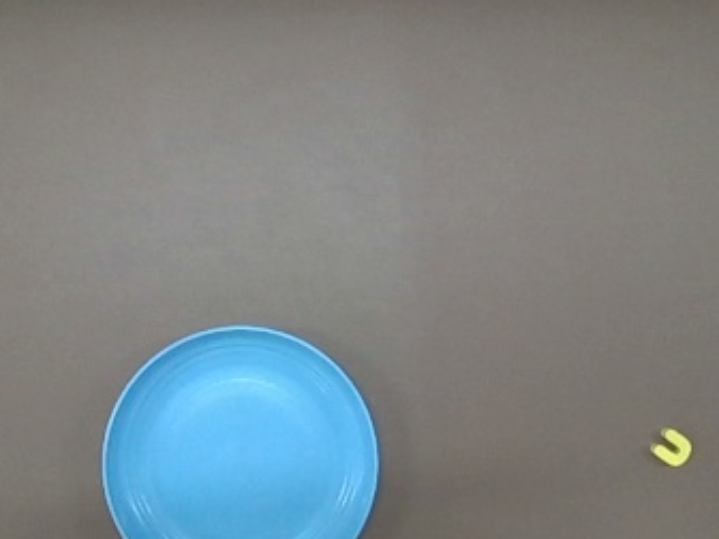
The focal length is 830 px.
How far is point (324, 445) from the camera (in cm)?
61.1
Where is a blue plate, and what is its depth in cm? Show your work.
Position in the image: (240, 437)
Endpoints: (103, 465), (377, 465)
Span in the image = 377 - 103 = 274 px
Physical span ≈ 19.7 cm
Depth = focal length × physical span / span in the image = 830 × 19.7 / 274 = 59.7 cm
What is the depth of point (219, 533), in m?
0.609
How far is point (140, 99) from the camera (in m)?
0.626
